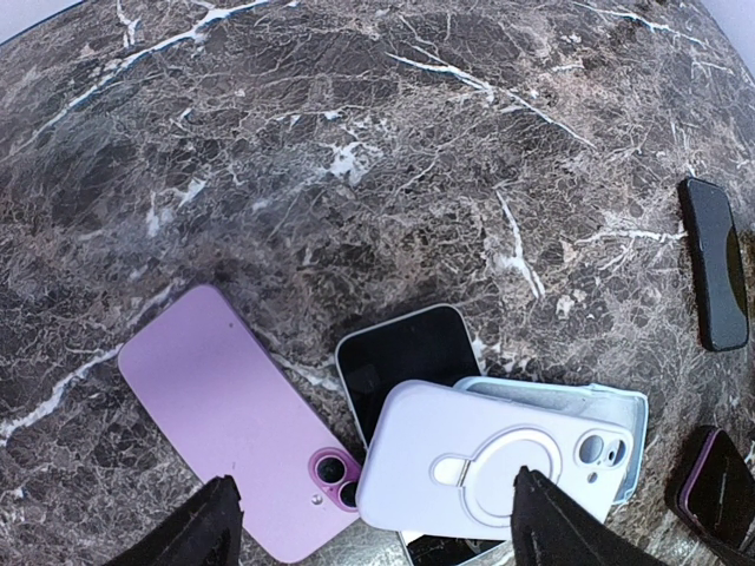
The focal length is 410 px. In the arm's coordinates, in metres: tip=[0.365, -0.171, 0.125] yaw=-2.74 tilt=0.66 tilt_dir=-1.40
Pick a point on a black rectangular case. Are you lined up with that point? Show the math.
Black rectangular case: at (714, 265)
Going straight down, the gripper lands at: (339, 439)
Gap right in the picture ≈ 0.303 m
Gap up in the picture ≈ 0.099 m
Picture right, in the arm's axes = (cos(yaw), sin(yaw)) = (cos(-2.74), sin(-2.74)) = (-0.920, -0.391)
Picture up, in the arm's axes = (-sin(yaw), cos(yaw)) = (0.391, -0.920)
Move = gap right × picture right + gap up × picture up = 0.303 × (-0.920, -0.391) + 0.099 × (0.391, -0.920) = (-0.240, -0.210) m
Goal = tip + move = (0.365, -0.171) + (-0.240, -0.210) = (0.125, -0.381) m
Length of the move = √((-0.240)² + (-0.210)²) = 0.319 m
Lined up (within 0.02 m)? 0.319 ≥ 0.02, so no
